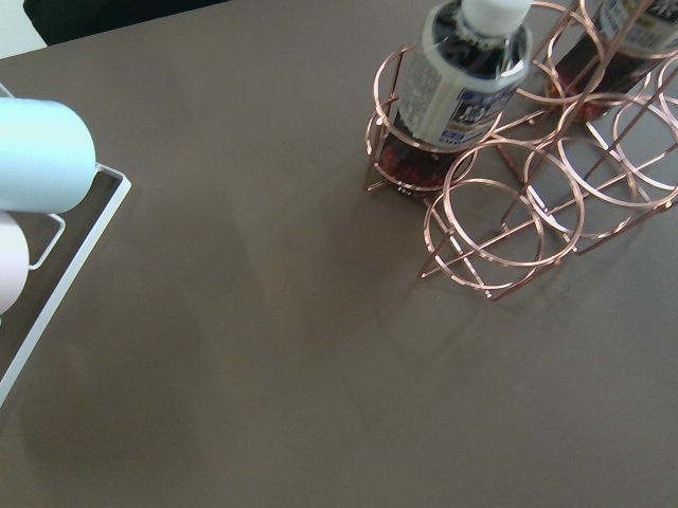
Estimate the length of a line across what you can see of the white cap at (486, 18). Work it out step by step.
Physical span ≈ 3.2 cm
Edge pixels: (464, 18), (523, 18)
Span in pixels = 523 - 464 = 59 px
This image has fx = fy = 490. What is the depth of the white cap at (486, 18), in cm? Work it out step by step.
Distance = focal length * physical span / span in pixels = 490 * 3.2 / 59 = 26.6 cm
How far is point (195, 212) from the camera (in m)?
0.427
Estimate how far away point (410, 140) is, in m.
0.367
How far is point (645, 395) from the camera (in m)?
0.405
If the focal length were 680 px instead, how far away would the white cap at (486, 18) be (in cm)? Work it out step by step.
Distance = focal length * physical span / span in pixels = 680 * 3.2 / 59 = 36.9 cm
